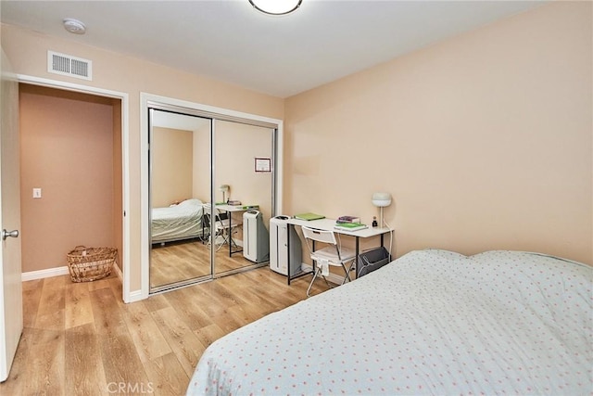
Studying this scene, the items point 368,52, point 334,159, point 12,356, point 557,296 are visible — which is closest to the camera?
point 557,296

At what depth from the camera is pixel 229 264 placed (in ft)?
12.2

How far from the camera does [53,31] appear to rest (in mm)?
2219

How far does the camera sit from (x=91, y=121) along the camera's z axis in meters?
3.65

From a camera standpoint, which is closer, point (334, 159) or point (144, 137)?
point (144, 137)

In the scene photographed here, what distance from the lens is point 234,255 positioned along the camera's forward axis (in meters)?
3.86

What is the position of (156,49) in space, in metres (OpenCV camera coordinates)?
(-1.32, -1.39, 2.53)

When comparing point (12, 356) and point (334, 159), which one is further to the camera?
point (334, 159)

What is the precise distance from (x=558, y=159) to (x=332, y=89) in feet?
7.40

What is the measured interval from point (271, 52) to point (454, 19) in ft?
5.02

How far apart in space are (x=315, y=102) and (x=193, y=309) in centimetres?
279

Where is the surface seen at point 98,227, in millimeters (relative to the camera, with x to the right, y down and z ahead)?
(-2777, 416, 3787)

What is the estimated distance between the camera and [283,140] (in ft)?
13.2

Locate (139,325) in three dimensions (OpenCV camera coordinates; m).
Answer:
(-1.37, 1.11, 2.35)

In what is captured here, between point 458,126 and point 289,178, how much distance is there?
2.26 m

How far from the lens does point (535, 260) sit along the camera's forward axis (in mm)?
1701

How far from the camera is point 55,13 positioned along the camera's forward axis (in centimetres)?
199

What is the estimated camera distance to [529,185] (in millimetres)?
1937

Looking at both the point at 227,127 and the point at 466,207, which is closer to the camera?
the point at 466,207

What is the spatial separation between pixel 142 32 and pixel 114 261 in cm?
280

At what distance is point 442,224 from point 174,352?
240cm

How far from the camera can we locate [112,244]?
12.8 feet

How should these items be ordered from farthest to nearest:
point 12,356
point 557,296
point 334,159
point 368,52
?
point 334,159 → point 368,52 → point 12,356 → point 557,296
